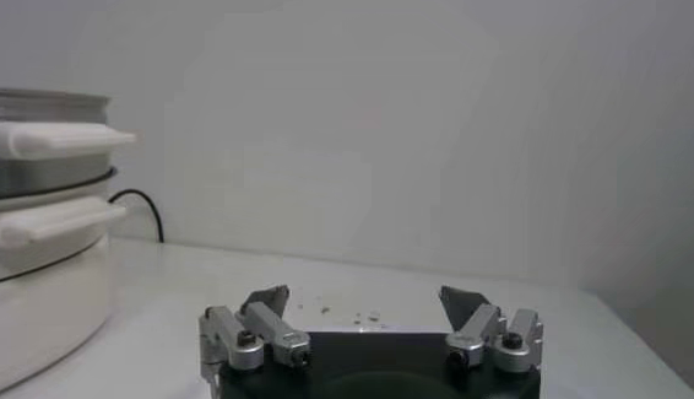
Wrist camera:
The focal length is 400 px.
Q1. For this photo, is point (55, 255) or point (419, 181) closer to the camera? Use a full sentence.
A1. Comparing how far point (55, 255) and point (419, 181) are from the camera, the nearer is point (55, 255).

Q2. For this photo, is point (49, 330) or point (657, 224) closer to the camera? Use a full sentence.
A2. Comparing how far point (49, 330) and point (657, 224) are from the camera, the nearer is point (49, 330).

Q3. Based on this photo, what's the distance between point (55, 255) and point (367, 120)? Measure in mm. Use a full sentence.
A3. The real-world distance between point (55, 255) and point (367, 120) is approximately 377 millimeters.

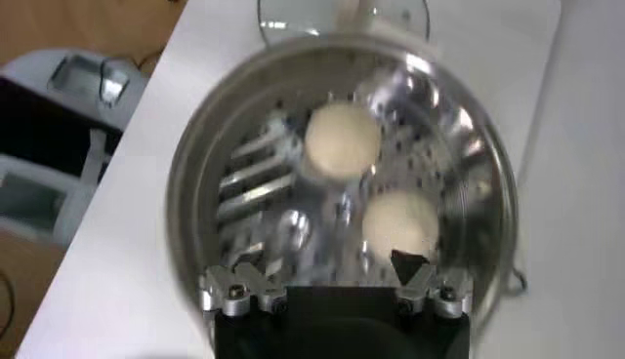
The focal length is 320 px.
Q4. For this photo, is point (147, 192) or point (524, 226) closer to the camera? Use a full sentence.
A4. Comparing how far point (147, 192) and point (524, 226) are from the camera, the nearer is point (147, 192).

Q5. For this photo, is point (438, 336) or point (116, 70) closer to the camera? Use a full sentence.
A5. Comparing how far point (438, 336) and point (116, 70) are from the camera, the nearer is point (438, 336).

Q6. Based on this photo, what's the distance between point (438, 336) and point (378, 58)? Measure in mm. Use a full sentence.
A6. The real-world distance between point (438, 336) and point (378, 58) is approximately 241 millimeters.

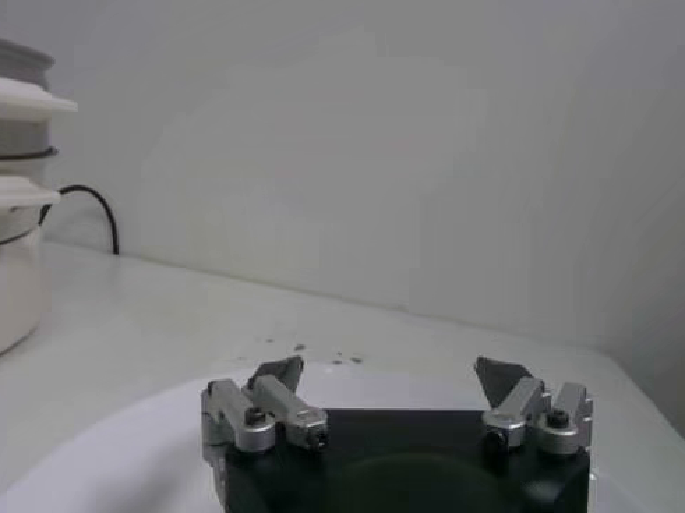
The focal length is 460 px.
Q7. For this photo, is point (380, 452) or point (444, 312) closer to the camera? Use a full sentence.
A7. Comparing how far point (380, 452) and point (444, 312) are from the camera, the nearer is point (380, 452).

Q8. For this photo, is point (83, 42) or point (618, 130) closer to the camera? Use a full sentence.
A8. Comparing how far point (83, 42) and point (618, 130) are from the camera, the nearer is point (618, 130).

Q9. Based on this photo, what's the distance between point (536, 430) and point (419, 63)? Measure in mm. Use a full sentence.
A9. The real-world distance between point (536, 430) and point (419, 63) is approximately 440 millimeters.

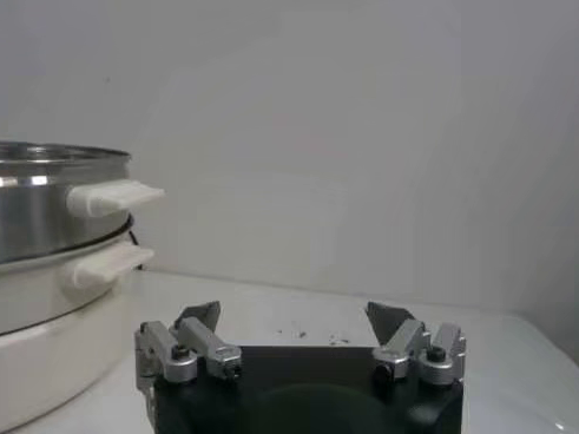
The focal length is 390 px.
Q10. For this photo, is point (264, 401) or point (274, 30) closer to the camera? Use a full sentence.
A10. Comparing how far point (264, 401) and point (274, 30) are from the camera, the nearer is point (264, 401).

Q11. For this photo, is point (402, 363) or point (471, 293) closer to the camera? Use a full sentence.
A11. Comparing how far point (402, 363) and point (471, 293) are from the camera, the nearer is point (402, 363).

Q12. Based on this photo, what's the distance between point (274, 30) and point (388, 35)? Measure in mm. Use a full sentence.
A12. The real-world distance between point (274, 30) and point (388, 35) is approximately 169 millimeters.

